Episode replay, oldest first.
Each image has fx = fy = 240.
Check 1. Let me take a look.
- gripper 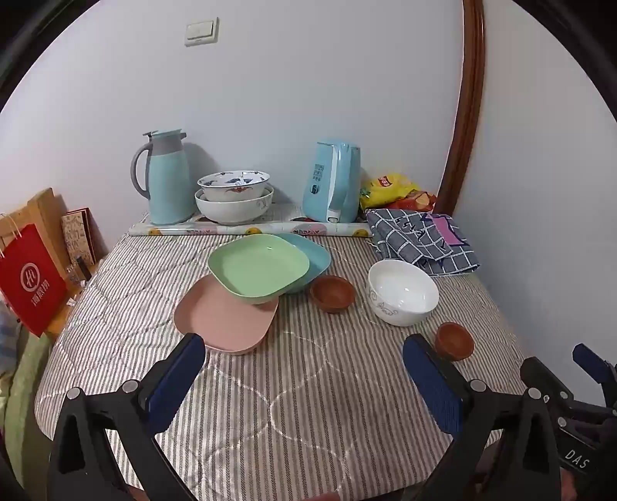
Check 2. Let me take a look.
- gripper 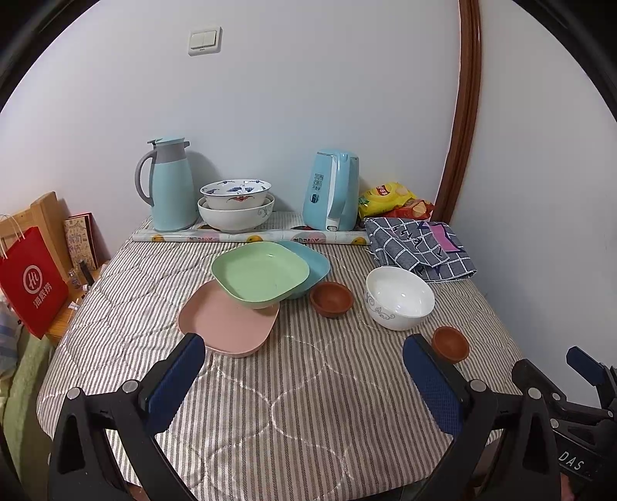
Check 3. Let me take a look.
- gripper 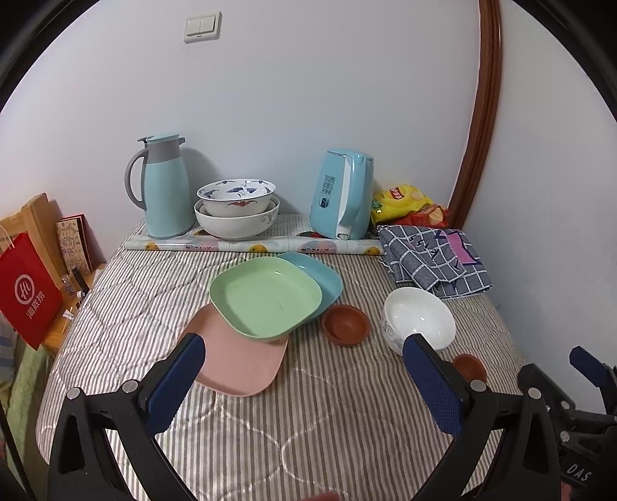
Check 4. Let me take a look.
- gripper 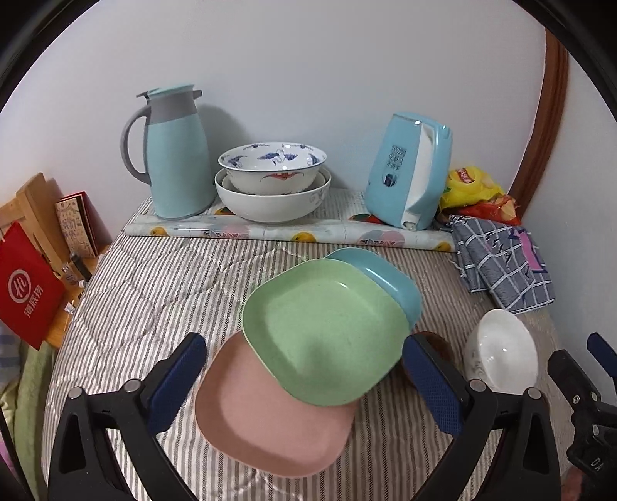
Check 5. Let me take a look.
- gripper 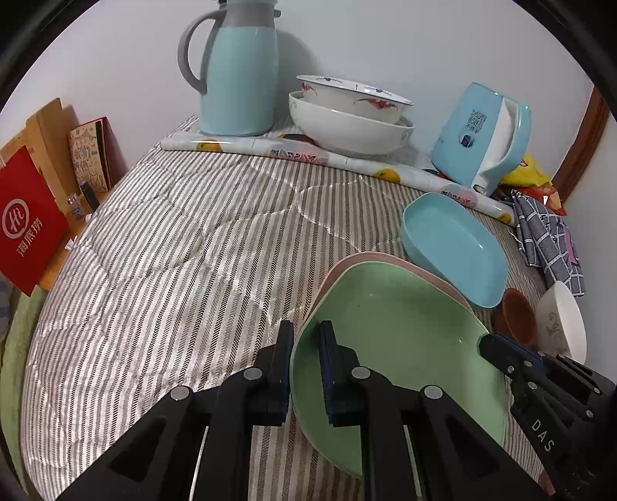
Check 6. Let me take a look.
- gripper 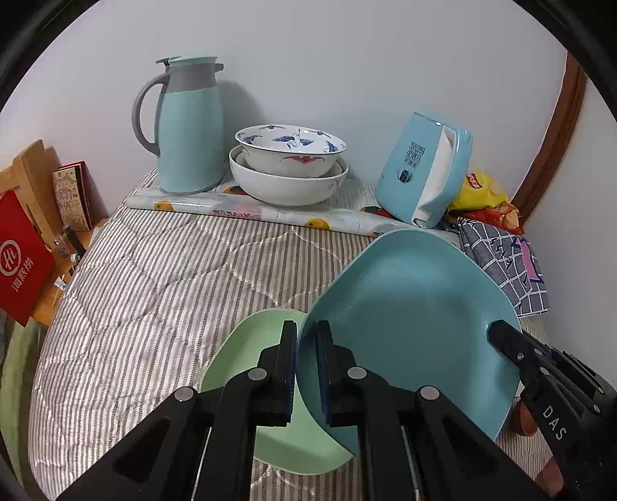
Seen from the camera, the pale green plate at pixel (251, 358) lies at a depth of 211 mm.
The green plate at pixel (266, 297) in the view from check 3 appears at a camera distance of 352 mm.
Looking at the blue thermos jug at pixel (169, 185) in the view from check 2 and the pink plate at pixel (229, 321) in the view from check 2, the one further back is the blue thermos jug.
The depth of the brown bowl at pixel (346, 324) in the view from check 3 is 355 mm.
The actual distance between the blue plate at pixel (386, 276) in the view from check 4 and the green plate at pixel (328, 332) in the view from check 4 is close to 126 mm.
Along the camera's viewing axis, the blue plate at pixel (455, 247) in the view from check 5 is 241 mm out.
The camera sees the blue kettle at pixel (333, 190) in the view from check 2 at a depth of 527 mm.
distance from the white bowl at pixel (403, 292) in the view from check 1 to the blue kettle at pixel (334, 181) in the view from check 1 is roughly 259 mm
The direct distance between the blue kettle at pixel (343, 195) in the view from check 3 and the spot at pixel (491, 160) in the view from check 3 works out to 520 mm.
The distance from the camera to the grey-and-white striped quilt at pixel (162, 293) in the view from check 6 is 249 mm.
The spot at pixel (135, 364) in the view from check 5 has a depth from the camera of 130 mm.
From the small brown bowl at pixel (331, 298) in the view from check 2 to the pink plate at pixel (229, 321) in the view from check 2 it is 172 mm.
